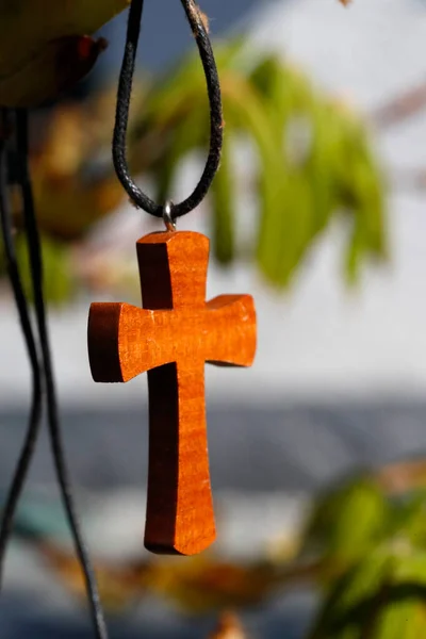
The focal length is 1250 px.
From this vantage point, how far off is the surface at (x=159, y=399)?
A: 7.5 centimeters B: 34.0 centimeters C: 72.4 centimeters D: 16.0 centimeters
D
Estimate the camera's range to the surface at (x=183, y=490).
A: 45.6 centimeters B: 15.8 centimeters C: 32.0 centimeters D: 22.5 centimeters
B
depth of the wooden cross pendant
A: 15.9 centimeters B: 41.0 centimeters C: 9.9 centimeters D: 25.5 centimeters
A
